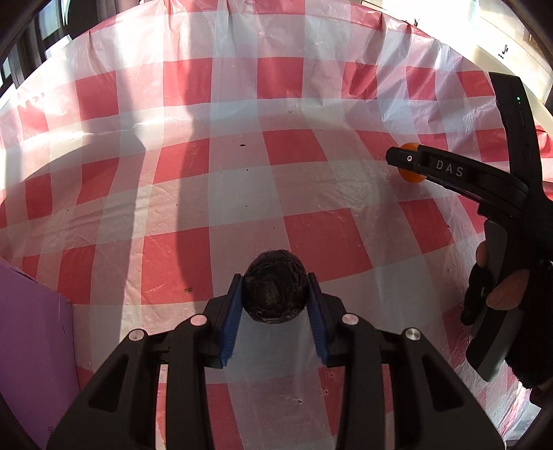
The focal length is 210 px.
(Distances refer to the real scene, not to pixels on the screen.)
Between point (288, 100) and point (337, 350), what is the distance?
253 millimetres

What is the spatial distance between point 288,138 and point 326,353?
0.642 feet

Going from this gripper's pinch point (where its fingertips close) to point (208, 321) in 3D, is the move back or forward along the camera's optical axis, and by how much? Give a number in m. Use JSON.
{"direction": "back", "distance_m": 0.056}

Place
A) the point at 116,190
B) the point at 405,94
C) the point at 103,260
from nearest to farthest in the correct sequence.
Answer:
the point at 103,260
the point at 116,190
the point at 405,94

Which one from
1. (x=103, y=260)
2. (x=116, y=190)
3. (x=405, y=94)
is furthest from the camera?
(x=405, y=94)

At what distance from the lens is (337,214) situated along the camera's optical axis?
162mm

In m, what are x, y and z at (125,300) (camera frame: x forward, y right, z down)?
(0.119, -0.108, 0.052)

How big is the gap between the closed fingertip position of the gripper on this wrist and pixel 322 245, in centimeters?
4.4

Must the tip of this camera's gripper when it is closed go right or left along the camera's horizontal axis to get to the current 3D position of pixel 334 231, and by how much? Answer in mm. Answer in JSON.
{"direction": "right", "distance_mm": 44}

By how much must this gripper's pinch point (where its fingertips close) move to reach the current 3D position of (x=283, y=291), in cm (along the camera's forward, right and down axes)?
(-2.6, 0.4, -0.3)

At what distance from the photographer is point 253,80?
7.65 inches

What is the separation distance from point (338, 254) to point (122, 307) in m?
0.16

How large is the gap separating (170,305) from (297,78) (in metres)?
0.26

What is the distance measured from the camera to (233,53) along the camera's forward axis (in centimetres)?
16.1

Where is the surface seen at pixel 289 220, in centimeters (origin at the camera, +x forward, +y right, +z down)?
(15.7, 1.0, -0.5)

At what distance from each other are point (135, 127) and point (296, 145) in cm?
18.2

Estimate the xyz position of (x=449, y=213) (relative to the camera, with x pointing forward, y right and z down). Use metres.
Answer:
(0.173, 0.188, -0.016)

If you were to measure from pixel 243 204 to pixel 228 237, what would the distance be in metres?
0.03

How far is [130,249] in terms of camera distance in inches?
5.46

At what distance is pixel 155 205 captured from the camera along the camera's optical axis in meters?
0.16

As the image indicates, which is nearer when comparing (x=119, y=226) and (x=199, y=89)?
(x=119, y=226)

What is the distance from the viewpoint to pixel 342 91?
0.22 metres

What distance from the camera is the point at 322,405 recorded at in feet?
0.31

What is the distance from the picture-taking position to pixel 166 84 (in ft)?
0.54

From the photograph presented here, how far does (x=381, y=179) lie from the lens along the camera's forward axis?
0.19 m

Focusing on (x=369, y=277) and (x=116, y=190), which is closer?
(x=369, y=277)

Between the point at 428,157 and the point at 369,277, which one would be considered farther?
the point at 369,277
